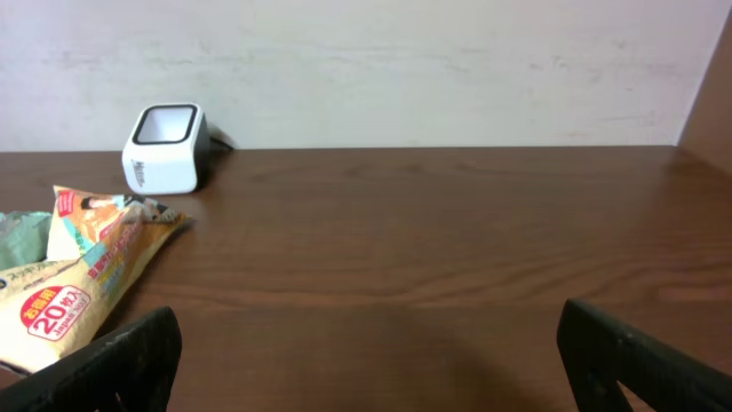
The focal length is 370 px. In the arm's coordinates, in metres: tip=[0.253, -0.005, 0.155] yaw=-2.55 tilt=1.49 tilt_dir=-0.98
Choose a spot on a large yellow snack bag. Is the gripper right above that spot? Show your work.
Large yellow snack bag: at (116, 228)
Where the gripper would land: below the image
Error right in the image ≈ -0.223 m
Error up in the image ≈ 0.209 m
Image right, in the arm's axes = (cos(yaw), sin(yaw)) = (cos(-2.55), sin(-2.55)) = (-0.830, -0.558)
Image up, in the arm's axes = (-sin(yaw), cos(yaw)) = (0.558, -0.830)
Move = error right × image right + error up × image up = -0.223 × (-0.830, -0.558) + 0.209 × (0.558, -0.830) = (0.302, -0.049) m
Goal = tip + move = (0.253, -0.005) + (0.302, -0.049) = (0.555, -0.054) m
Distance to move = √(0.302² + (-0.049)²) = 0.306 m
Lined up (within 0.02 m)? 0.306 ≥ 0.02, so no
